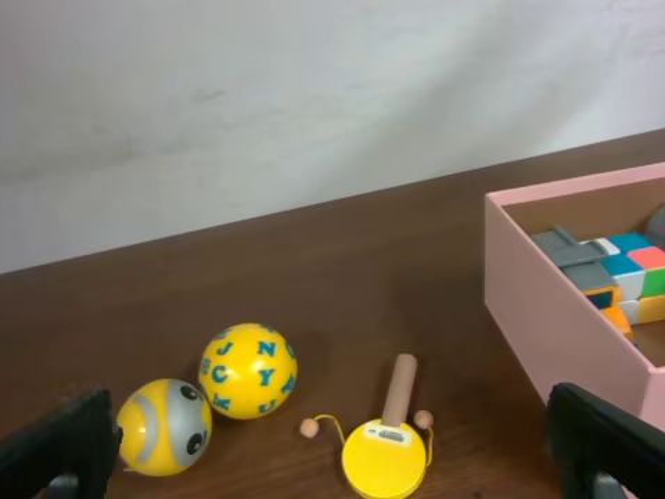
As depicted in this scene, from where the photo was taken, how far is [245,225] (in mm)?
606

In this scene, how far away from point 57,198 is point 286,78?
12.87 inches

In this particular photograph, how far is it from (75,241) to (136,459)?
431 mm

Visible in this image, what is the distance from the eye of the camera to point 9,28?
1.581ft

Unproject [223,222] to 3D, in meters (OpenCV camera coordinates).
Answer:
(-0.149, -0.037, 0.621)

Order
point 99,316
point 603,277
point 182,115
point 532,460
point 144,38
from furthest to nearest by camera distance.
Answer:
1. point 182,115
2. point 144,38
3. point 99,316
4. point 603,277
5. point 532,460

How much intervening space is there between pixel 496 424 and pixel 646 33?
1.971ft

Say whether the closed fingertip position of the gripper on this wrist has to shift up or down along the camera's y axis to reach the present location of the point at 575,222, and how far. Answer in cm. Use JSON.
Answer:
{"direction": "up", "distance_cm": 5.5}

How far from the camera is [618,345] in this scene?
193 millimetres

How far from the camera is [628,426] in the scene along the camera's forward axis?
0.07m

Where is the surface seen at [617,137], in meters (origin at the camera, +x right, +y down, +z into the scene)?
(0.424, -0.166, 0.661)

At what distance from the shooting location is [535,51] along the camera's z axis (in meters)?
0.58

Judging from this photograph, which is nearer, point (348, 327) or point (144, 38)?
point (348, 327)

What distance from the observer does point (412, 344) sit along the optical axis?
0.36 meters

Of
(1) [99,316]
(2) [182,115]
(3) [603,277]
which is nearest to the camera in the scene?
(3) [603,277]

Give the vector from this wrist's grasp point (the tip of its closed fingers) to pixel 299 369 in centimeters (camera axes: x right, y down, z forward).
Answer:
(-2.5, 6.0, 25.9)

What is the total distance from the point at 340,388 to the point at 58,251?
1.548 feet

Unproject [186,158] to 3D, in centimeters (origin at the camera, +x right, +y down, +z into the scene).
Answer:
(-18.5, -11.5, 57.3)

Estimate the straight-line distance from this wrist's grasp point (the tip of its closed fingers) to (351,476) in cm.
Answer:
18.9

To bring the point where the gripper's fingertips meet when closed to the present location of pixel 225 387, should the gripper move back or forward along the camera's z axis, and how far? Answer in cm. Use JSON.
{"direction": "forward", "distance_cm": 18.7}

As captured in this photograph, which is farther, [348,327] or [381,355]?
[348,327]

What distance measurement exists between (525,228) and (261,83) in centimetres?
36.1

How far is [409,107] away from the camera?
0.59m

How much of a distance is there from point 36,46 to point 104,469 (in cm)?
55.8

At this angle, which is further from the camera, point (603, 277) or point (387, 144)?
point (387, 144)

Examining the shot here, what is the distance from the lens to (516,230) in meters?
0.29

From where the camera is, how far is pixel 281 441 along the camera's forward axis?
29.6cm
